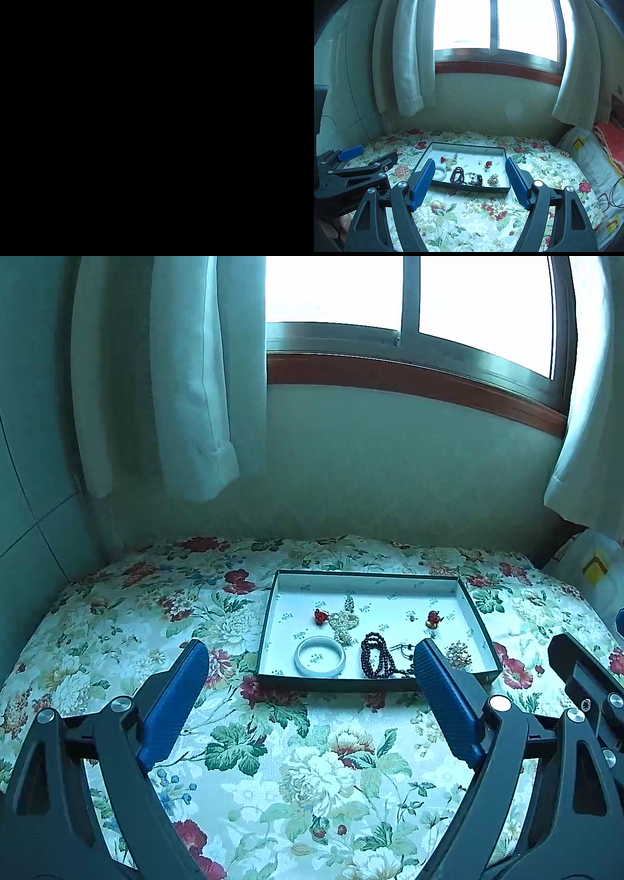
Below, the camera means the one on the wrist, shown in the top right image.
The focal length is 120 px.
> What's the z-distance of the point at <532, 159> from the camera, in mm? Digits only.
472
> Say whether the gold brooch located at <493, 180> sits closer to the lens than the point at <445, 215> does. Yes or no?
No.
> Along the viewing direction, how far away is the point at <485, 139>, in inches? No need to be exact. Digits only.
25
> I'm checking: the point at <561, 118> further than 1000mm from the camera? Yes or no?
No.
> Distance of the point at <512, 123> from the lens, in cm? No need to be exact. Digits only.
72
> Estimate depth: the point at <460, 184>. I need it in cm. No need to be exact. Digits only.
37
